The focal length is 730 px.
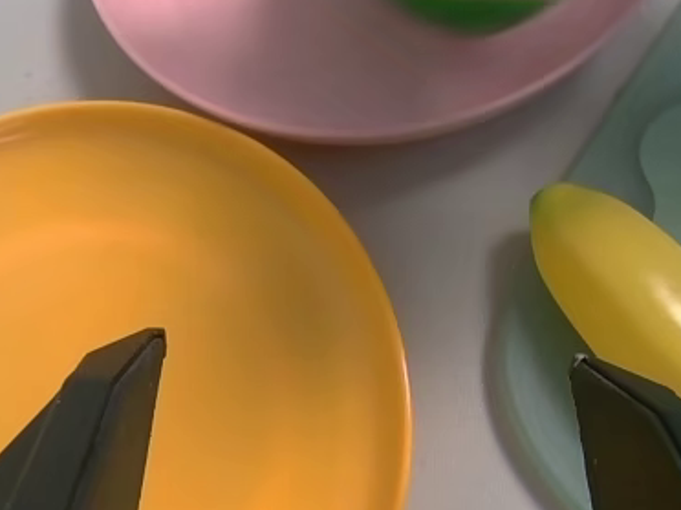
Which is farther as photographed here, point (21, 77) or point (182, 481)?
point (21, 77)

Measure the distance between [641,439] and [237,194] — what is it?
0.151 m

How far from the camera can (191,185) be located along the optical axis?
0.749ft

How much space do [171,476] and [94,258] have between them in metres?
0.075

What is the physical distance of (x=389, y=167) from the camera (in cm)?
23.3

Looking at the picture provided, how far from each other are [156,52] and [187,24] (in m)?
0.022

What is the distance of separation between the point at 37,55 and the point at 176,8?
57mm

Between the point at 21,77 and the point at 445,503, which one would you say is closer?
the point at 445,503

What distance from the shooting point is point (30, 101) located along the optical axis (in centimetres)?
26.1

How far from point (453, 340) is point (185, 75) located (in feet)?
0.385

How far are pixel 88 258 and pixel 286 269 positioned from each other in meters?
0.066

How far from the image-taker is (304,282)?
21.1 centimetres

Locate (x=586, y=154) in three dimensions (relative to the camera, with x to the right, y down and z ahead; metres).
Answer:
(0.073, -0.030, 0.224)

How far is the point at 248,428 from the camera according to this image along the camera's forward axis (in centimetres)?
20.1

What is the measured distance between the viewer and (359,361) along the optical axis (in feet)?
0.643

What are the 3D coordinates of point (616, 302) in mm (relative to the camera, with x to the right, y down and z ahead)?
(65, 12, 175)

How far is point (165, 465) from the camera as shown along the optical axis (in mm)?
200

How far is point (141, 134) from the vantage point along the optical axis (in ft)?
0.755

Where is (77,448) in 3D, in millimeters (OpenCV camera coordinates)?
(-32, 24, 85)

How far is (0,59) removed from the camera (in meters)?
0.270
